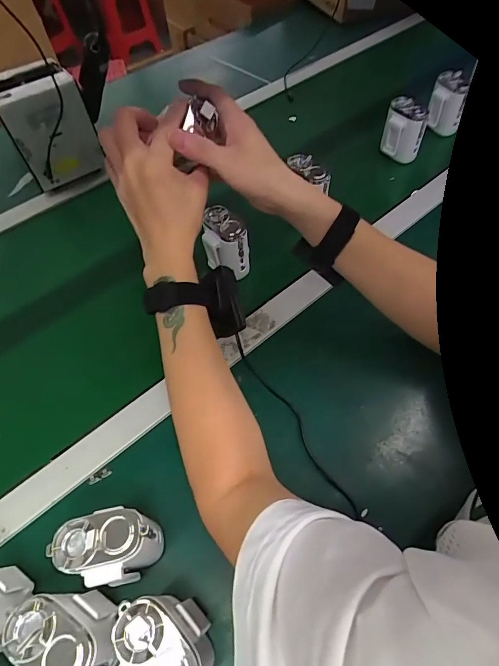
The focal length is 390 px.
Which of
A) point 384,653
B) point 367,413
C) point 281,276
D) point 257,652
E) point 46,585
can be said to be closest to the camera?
point 384,653

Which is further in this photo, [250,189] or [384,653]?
[250,189]

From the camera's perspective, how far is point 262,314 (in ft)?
1.651

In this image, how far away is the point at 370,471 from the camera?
39.9cm

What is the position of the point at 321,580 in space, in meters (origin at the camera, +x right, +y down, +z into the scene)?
(0.033, 0.114, 0.178)

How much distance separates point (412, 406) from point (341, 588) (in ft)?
0.974

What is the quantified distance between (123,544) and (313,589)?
0.178 metres

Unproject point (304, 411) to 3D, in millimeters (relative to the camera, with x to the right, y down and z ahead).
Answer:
(61, 87, 429)

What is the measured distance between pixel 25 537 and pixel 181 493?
0.497ft

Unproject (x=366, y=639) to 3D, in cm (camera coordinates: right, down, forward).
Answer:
(4.3, 11.2, 14.2)

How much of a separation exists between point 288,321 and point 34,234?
1.409 ft

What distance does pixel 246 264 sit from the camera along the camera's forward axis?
528 mm

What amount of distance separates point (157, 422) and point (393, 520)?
0.846 ft

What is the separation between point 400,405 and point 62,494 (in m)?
0.370

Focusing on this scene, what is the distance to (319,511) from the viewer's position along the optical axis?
237mm

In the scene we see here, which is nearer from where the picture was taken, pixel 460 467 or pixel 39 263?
pixel 460 467

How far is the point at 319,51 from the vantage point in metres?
0.876

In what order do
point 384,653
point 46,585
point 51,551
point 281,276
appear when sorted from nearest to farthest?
point 384,653, point 51,551, point 46,585, point 281,276

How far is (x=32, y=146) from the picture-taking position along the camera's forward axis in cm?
60.1

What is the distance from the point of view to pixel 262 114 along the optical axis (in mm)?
790

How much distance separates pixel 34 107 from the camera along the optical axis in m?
0.572

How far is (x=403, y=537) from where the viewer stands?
353 mm

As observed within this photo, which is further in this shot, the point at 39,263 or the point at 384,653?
the point at 39,263
